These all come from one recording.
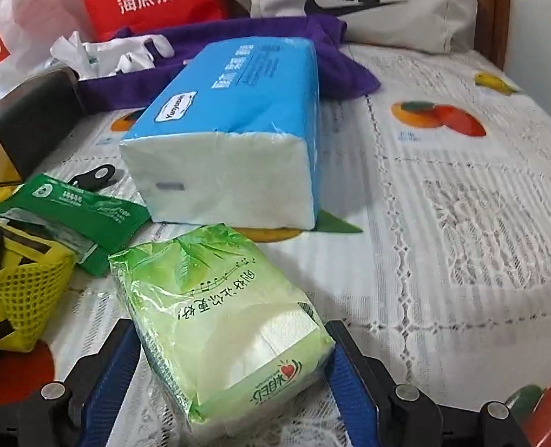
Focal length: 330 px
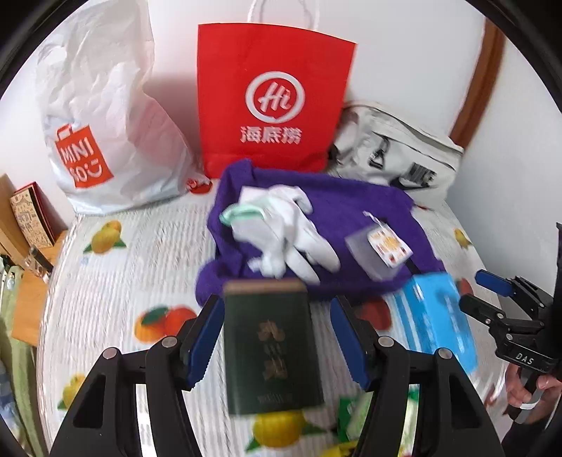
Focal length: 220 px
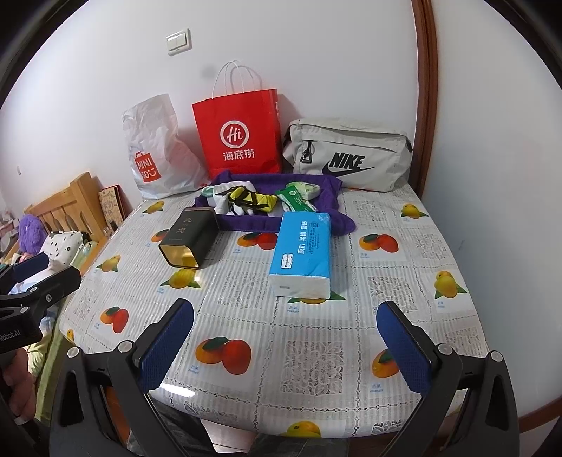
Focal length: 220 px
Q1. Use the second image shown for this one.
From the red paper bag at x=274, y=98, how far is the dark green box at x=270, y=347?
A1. 31.2 cm

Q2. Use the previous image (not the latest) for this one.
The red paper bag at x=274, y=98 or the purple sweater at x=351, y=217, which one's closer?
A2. Looks like the red paper bag.

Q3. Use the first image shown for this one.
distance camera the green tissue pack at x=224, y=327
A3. Roughly 9.8 cm from the viewpoint.

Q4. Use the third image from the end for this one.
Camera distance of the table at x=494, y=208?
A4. 16.9 cm or so.

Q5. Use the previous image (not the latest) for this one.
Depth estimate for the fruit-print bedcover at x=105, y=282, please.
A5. 22.1 cm from the camera.

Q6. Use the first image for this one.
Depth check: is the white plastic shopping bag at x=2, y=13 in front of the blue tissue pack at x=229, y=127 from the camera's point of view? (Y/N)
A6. N

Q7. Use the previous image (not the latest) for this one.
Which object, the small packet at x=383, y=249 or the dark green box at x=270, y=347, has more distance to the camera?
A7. Probably the small packet.

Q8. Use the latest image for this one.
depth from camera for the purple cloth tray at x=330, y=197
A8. Around 48.0 cm.

